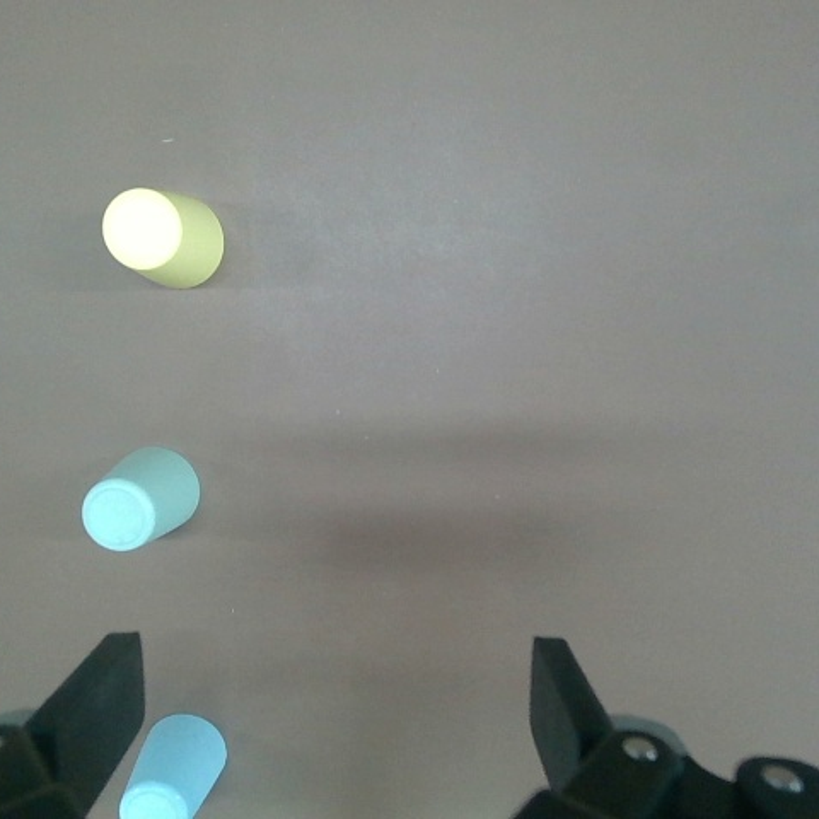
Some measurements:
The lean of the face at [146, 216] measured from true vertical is 86 deg.
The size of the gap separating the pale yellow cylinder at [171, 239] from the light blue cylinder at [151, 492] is 5 in.
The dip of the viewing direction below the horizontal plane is 83 deg.
